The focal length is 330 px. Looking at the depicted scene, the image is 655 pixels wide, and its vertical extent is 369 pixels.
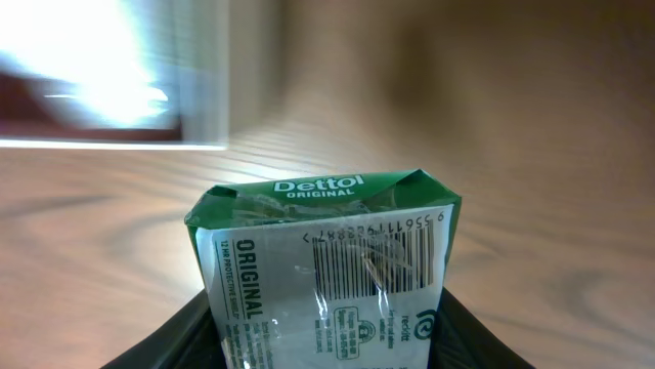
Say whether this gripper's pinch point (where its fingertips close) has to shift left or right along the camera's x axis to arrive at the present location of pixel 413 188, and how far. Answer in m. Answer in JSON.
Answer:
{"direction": "right", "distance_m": 0.019}

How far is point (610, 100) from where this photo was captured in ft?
0.67

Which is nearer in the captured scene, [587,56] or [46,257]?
[587,56]

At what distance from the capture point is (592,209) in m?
0.22

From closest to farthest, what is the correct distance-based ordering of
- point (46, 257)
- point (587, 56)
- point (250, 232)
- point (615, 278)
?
1. point (250, 232)
2. point (587, 56)
3. point (615, 278)
4. point (46, 257)

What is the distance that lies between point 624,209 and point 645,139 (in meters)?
0.05

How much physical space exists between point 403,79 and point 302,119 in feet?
0.23

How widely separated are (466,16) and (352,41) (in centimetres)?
7.1

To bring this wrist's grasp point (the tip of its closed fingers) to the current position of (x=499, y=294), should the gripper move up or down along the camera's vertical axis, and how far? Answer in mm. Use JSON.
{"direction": "down", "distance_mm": 46}

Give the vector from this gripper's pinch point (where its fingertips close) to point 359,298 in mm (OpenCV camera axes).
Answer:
(7, -11, -26)

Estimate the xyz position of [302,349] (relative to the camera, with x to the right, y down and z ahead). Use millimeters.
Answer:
(-5, 36, 72)

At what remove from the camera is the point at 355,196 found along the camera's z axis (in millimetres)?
69

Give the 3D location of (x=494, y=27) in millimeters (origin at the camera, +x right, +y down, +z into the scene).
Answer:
(104, -95, 201)

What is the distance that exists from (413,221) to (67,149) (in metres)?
0.29

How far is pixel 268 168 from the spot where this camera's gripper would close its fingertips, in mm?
156

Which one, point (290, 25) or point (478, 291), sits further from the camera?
point (478, 291)

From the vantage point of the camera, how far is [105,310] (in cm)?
28.5

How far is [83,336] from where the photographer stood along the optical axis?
0.966 ft

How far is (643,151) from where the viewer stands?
20.7 cm

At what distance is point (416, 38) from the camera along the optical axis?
208 millimetres

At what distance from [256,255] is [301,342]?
0.02m

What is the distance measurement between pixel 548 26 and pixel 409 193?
199 mm

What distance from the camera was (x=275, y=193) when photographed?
0.238ft

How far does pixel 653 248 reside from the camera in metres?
0.22

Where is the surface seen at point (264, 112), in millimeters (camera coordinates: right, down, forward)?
(-41, -49, 230)

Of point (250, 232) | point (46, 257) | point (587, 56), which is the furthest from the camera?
point (46, 257)

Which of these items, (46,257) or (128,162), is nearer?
(128,162)
